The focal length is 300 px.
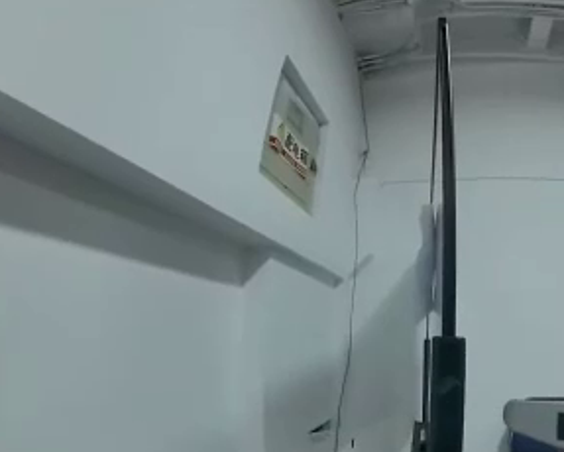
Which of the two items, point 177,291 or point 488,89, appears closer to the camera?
point 177,291

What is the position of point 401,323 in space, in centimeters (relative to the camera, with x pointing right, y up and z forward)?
(63.3, -52.1, 147.7)

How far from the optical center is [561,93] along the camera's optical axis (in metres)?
1.459

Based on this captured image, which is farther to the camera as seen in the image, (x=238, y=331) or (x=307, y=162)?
(x=307, y=162)

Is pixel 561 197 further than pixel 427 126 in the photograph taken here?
No

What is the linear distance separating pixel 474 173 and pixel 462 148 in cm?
20.1

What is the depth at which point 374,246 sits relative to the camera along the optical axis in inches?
67.99

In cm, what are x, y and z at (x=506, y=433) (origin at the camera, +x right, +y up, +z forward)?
(108.5, -104.7, 95.5)

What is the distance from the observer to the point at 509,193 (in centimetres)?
142.0

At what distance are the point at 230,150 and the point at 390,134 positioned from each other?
1.365 m

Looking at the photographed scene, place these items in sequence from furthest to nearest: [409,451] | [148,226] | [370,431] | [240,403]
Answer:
[370,431], [409,451], [240,403], [148,226]

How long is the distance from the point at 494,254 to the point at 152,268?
156.5cm

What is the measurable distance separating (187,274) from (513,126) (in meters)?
1.973

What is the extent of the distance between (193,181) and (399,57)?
186.7 cm

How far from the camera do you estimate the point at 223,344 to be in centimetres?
103.3

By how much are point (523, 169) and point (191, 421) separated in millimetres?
2050

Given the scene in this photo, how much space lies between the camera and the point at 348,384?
4.927 feet

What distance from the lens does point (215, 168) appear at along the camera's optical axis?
0.894m

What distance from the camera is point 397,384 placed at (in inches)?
53.64

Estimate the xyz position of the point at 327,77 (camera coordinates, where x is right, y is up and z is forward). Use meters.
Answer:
(0.192, 0.802, 1.634)

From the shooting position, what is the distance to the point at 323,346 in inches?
56.35

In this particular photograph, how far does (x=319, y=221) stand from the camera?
56.50 inches

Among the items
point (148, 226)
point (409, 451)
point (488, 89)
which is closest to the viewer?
point (148, 226)
